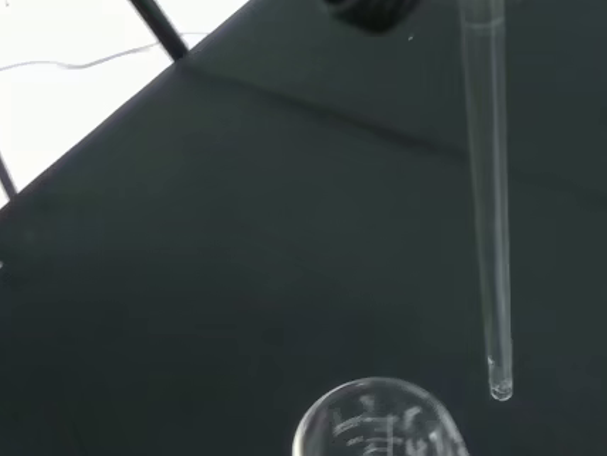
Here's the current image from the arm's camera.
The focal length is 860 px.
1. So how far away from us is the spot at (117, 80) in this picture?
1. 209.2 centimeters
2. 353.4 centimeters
1.
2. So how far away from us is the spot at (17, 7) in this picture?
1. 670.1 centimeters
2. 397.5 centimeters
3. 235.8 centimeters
3.
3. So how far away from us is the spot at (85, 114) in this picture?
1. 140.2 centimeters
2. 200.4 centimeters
2.
